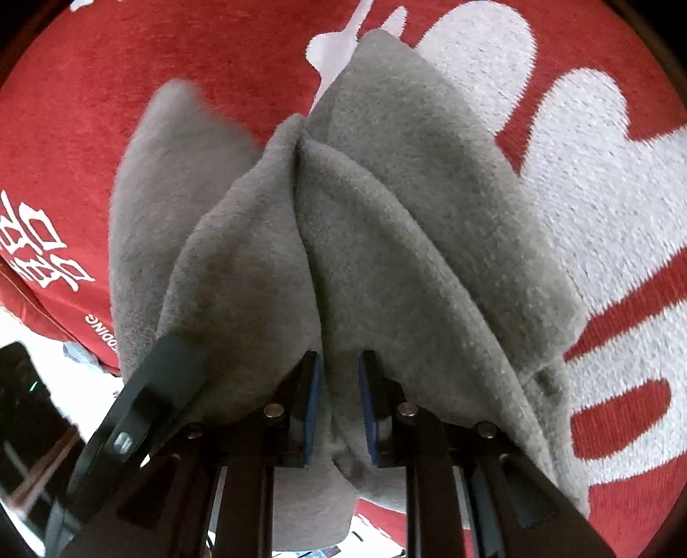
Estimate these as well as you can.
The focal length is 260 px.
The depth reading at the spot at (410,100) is 8.2 centimeters.
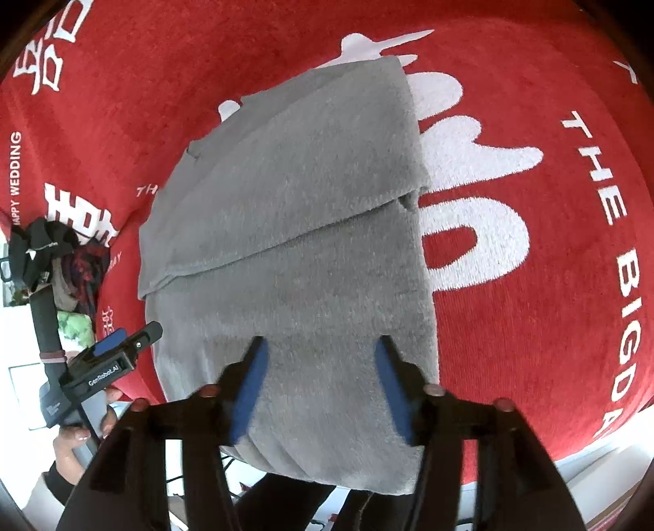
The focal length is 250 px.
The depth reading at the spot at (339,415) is 17.5 centimeters.
